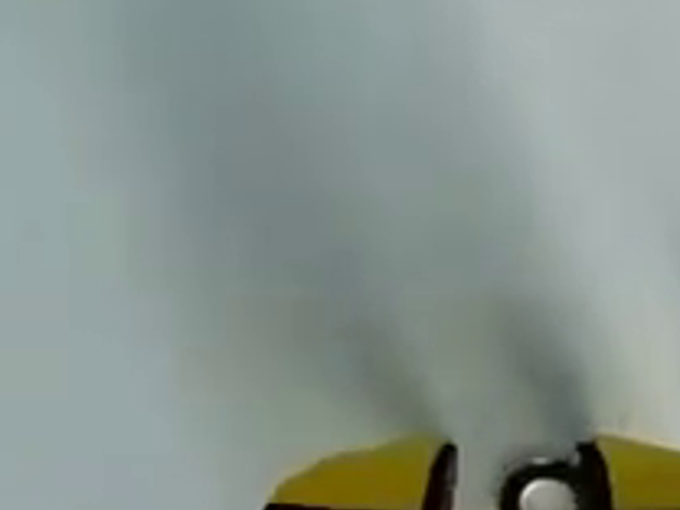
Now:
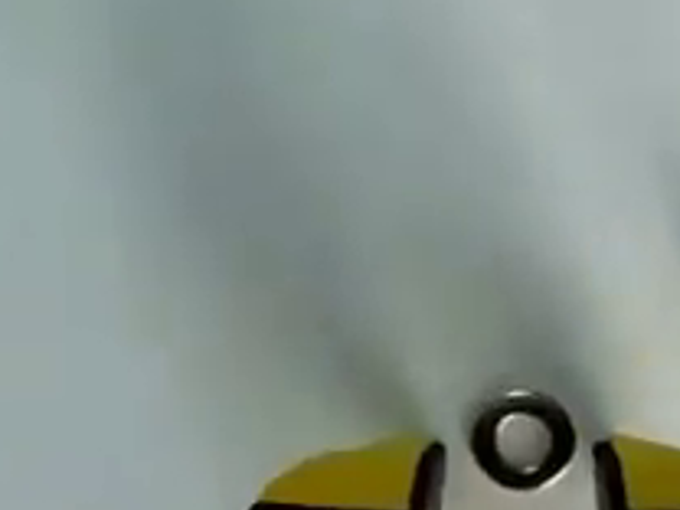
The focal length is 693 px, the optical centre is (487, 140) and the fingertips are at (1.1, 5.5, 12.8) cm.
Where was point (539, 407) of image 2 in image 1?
[562, 470]
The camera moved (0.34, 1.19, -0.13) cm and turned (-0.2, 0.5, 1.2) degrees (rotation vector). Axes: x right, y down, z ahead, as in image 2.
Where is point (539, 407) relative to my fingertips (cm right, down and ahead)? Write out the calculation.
Same point in image 1: (562, 470)
Lens distortion: too large to triangulate
Depth by eye ≈ 12.0 cm
Right of the camera ≈ 0.9 cm
Down from the camera ≈ 4.9 cm
From the fingertips = (right, down, depth) - fingertips = (0.9, 4.9, 12.0) - (1.1, 5.5, 12.8) = (-0.2, -0.6, -0.8) cm
Between the fingers? yes
